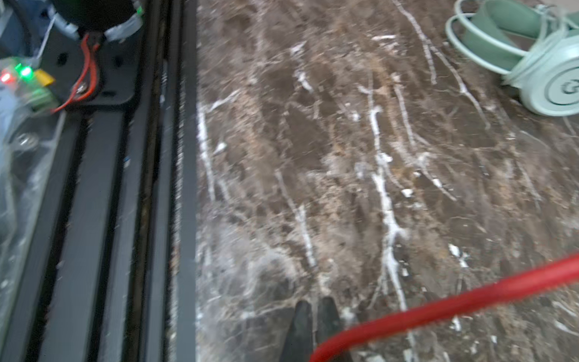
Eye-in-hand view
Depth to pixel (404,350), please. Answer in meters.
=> roughly 0.185 m
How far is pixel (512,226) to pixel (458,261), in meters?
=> roughly 0.084 m
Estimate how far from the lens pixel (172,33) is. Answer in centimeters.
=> roughly 28.0 cm
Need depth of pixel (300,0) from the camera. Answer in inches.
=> roughly 13.3 in
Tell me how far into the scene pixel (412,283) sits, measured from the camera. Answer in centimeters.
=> roughly 20.6 cm
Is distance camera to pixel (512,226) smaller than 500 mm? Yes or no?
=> yes
